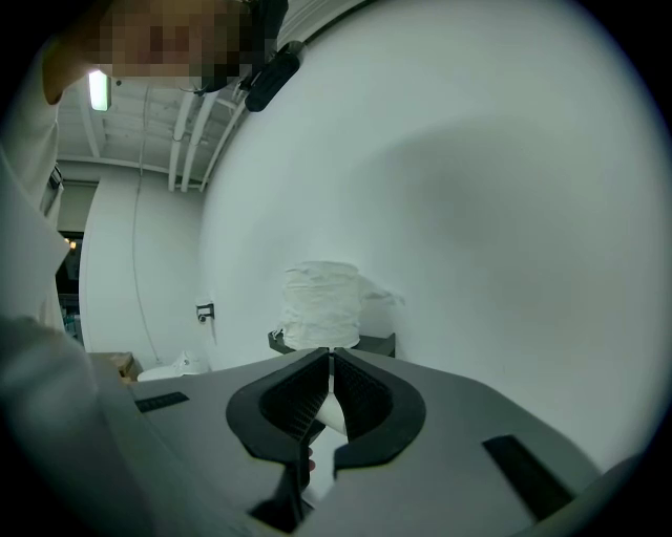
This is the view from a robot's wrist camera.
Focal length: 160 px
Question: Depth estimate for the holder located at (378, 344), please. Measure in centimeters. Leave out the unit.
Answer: 17.8

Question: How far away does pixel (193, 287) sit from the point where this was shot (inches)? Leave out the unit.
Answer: 59.5

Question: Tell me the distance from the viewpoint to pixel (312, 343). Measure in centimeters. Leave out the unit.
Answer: 15.6

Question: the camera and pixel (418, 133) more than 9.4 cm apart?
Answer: yes

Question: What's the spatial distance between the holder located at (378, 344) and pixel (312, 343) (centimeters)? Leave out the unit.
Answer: 8.1

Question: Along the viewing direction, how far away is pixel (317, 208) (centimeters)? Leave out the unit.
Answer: 28.4

